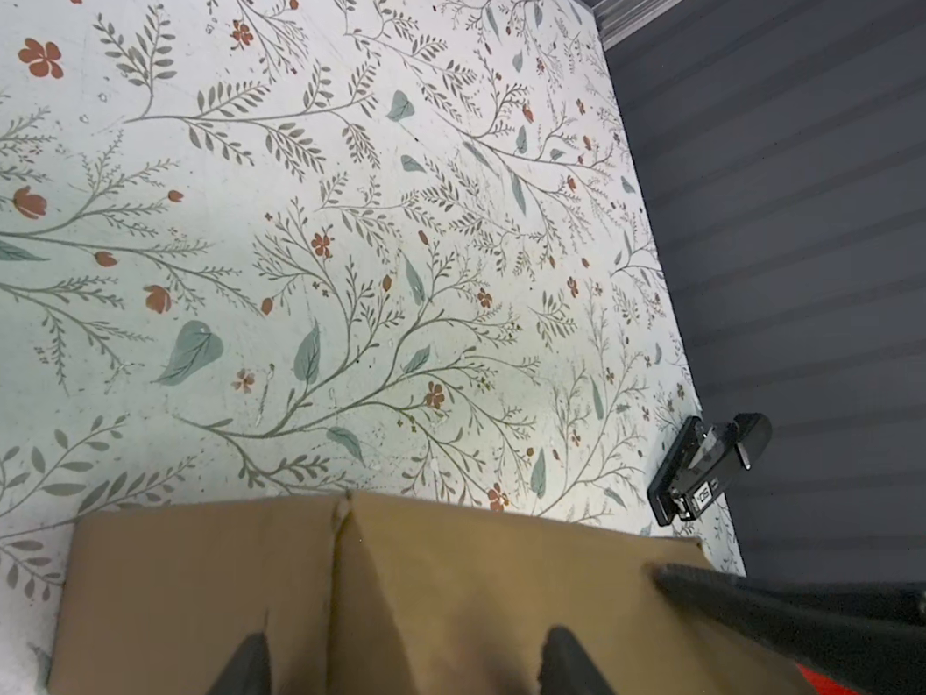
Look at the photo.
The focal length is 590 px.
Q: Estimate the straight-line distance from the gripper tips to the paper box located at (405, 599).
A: 14 millimetres
